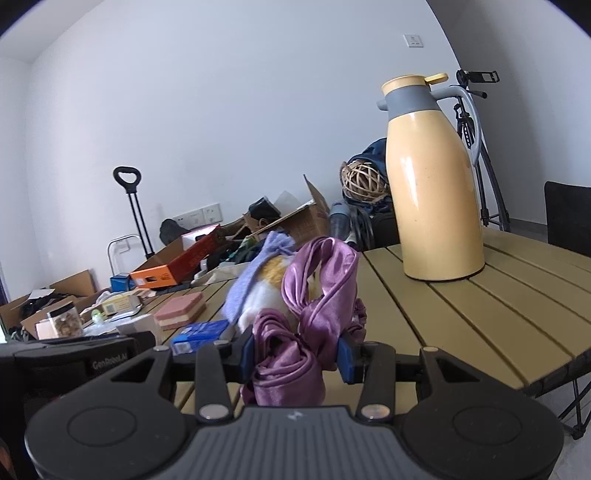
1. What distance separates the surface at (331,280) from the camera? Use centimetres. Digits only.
14.1
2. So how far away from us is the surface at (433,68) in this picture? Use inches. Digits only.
39.9
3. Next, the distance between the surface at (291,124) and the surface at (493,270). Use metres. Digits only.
1.099
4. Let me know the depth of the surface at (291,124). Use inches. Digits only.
45.5
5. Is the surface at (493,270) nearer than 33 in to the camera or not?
yes
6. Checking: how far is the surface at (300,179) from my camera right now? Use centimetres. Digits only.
121.0
